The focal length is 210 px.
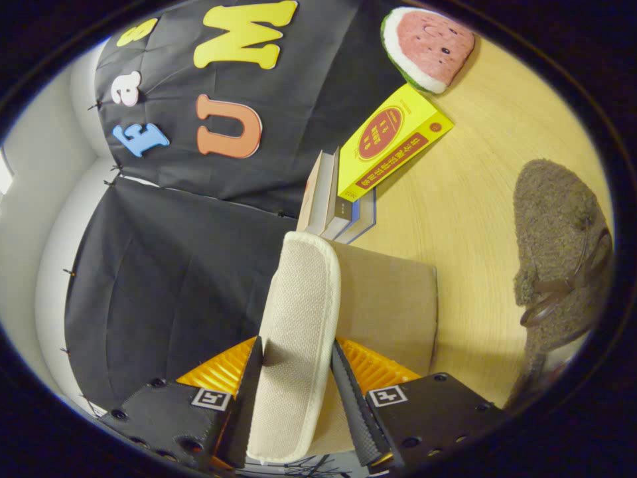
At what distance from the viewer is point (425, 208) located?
0.288 m

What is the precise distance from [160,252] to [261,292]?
625 millimetres

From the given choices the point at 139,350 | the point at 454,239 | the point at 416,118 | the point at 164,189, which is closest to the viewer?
the point at 454,239

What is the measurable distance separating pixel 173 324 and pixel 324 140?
1184mm

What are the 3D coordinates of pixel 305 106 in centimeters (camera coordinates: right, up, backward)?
(-3.1, 50.0, -57.3)

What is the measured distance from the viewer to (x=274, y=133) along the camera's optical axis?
0.690 meters

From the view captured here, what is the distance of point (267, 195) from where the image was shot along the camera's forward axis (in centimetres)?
99.5

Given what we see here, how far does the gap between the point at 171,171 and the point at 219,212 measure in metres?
0.430

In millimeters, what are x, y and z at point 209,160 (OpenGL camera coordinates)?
(-506, 432, -852)

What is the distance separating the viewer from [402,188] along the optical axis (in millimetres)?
354

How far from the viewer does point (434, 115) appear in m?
0.222

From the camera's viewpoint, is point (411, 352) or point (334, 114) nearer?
point (411, 352)

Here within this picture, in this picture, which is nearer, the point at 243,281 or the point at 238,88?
the point at 238,88

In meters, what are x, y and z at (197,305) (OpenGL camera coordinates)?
(-0.592, -0.376, -0.888)

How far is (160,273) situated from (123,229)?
0.462 meters

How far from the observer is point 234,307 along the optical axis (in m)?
0.916

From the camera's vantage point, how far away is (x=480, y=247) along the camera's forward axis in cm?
17.9

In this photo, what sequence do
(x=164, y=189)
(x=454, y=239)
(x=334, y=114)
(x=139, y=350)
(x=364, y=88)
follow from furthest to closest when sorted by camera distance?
(x=164, y=189) → (x=139, y=350) → (x=334, y=114) → (x=364, y=88) → (x=454, y=239)

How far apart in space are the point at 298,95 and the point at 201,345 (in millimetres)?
1283

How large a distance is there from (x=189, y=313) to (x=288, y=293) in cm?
102.5

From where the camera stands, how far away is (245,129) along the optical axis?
0.685 m

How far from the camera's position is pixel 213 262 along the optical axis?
0.968 meters

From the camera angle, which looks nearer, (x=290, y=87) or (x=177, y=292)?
(x=290, y=87)
